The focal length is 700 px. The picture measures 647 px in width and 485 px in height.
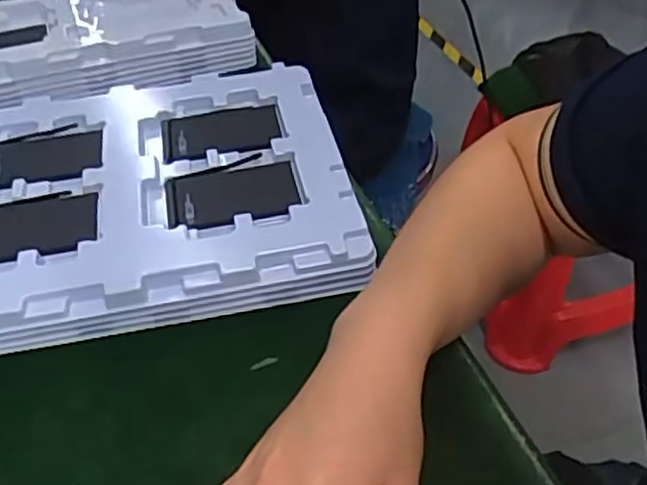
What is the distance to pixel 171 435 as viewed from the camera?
1.141 ft

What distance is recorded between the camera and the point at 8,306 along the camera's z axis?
1.232 feet

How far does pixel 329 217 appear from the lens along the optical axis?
1.369 feet

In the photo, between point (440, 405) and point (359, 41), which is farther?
point (359, 41)

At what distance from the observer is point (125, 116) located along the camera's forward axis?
1.657 feet

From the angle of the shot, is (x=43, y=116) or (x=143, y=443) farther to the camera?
(x=43, y=116)

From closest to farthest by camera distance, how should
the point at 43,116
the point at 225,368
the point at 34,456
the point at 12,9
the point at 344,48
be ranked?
the point at 34,456 → the point at 225,368 → the point at 43,116 → the point at 12,9 → the point at 344,48

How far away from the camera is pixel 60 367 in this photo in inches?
15.01

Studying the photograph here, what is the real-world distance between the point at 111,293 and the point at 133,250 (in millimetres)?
32

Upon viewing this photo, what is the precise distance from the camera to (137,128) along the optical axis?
1.632 ft

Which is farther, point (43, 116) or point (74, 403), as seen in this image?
point (43, 116)

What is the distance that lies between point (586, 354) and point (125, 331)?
0.975 m

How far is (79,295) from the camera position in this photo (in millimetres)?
384

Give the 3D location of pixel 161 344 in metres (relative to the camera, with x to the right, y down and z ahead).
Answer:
(-0.089, 0.056, 0.391)

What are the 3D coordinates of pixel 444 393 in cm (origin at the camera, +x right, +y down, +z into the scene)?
(6.2, 7.7, 35.8)

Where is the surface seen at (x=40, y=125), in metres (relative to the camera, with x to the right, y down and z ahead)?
(-0.198, -0.082, 0.498)

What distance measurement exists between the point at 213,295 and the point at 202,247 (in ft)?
0.097

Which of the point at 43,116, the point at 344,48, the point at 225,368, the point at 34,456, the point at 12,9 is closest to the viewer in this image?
the point at 34,456

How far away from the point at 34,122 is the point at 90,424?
0.245m

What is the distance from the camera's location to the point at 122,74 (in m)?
0.553

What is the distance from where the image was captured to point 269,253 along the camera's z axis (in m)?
0.396

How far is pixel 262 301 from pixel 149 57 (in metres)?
0.263

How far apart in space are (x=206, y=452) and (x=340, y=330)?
88 mm
